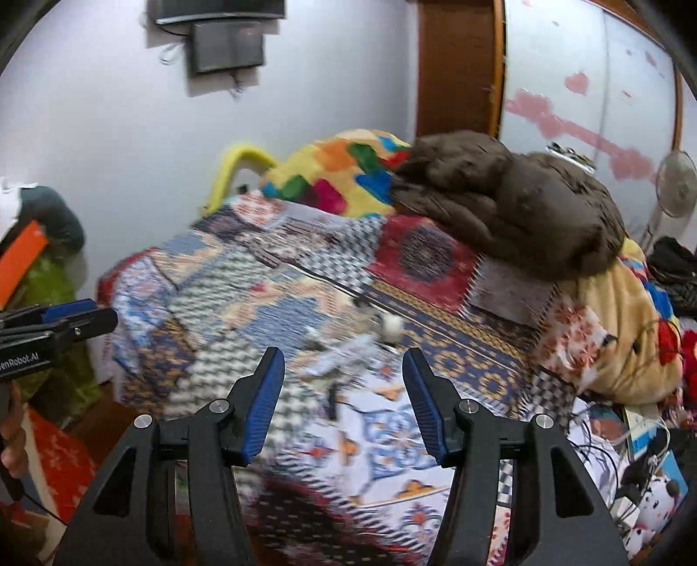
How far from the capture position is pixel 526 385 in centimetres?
30.9

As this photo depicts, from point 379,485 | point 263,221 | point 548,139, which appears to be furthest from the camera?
point 548,139

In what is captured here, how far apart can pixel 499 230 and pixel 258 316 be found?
389 millimetres

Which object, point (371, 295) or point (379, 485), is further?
point (371, 295)

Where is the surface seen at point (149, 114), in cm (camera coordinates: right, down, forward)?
(-75.4, -68.5, 69.2)

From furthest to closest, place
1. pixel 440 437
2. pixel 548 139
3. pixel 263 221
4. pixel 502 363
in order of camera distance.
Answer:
pixel 548 139 → pixel 263 221 → pixel 502 363 → pixel 440 437

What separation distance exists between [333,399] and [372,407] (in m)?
0.045

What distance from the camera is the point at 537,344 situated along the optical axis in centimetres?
33.2

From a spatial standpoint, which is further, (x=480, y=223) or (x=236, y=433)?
(x=480, y=223)

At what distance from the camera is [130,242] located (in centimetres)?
88.7

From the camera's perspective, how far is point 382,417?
0.883 ft

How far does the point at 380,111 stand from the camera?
1806 mm

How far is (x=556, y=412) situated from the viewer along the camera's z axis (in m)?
0.276

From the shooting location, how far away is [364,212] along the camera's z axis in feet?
2.014

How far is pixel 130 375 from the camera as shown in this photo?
360 millimetres

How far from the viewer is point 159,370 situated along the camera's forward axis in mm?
329

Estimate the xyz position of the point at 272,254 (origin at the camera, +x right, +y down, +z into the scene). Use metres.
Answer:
(-0.131, -0.065, 0.504)

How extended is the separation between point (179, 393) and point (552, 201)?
56.8cm

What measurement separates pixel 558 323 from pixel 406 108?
247.1cm

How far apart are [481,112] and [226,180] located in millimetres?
2009

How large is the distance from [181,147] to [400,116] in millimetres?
1941

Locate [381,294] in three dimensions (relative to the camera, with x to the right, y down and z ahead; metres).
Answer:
(0.062, 0.010, 0.408)
